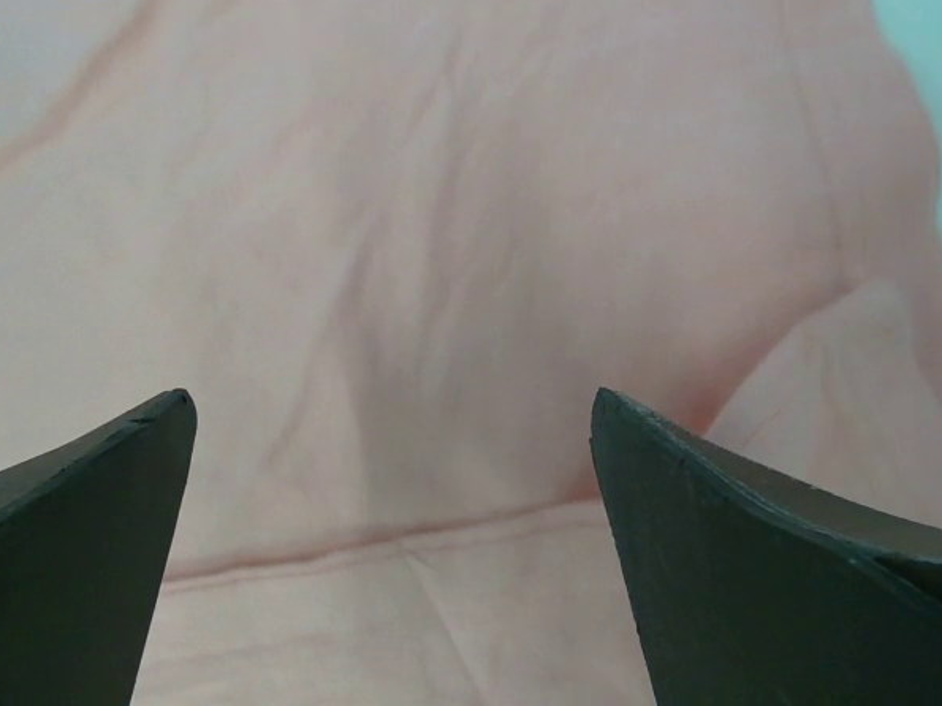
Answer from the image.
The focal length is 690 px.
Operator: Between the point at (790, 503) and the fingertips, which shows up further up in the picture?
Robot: The fingertips.
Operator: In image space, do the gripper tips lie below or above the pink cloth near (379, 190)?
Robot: Below.
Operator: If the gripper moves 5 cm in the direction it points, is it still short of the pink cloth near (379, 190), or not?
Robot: Yep.
